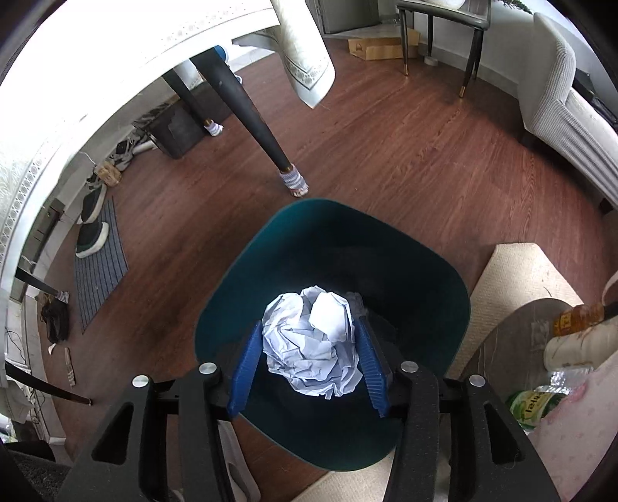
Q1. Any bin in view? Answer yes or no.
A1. Yes

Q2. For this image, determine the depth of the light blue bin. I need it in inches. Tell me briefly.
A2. I can't see the light blue bin here.

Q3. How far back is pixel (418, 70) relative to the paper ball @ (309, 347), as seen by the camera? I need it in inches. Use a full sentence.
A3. The camera's distance to pixel (418, 70) is greater than its distance to the paper ball @ (309, 347) by 29.9 in.

